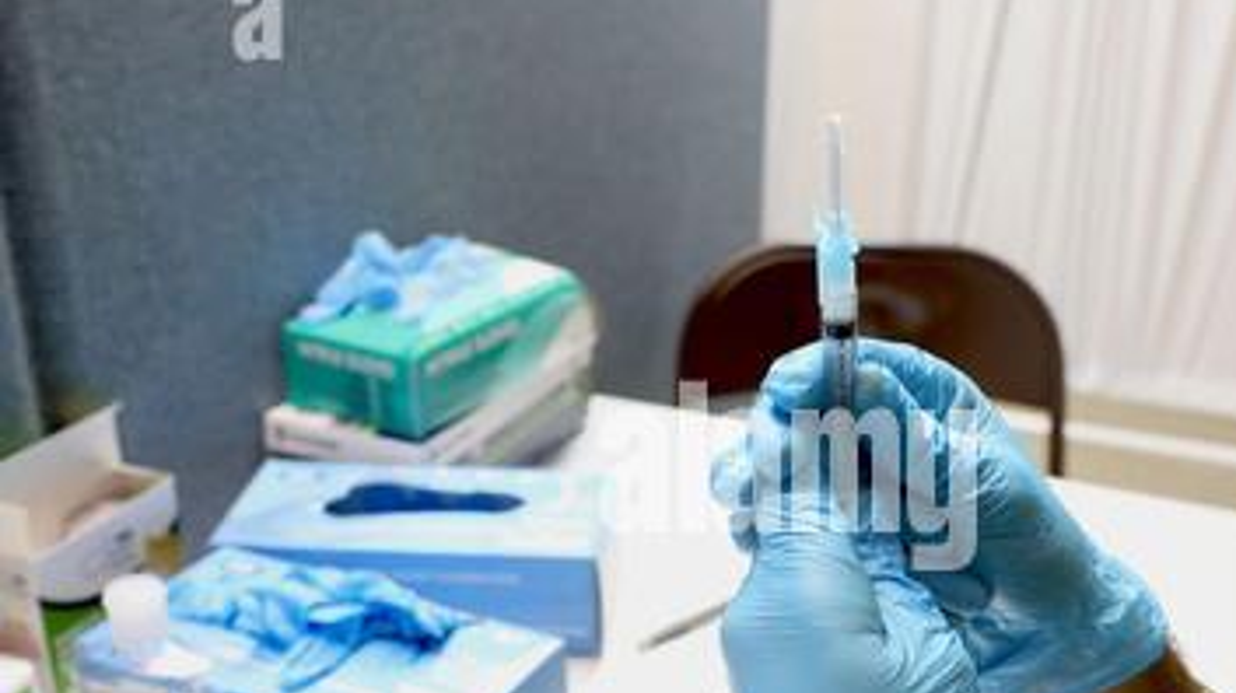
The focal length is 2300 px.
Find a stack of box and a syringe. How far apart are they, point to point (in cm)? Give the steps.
Stack of box: pixel (442, 376), depth ≈ 135.0 cm
Syringe: pixel (838, 274), depth ≈ 93.4 cm
Gap across the image ≈ 22.4 cm
Depth gap = 135.0 − 93.4 = 41.6 cm
Distance = √(gap across the image² + depth gap²) = √(22.4² + 41.6²) = 47.2 cm
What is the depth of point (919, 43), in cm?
198.1
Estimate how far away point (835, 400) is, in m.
0.967
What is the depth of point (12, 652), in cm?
115.6
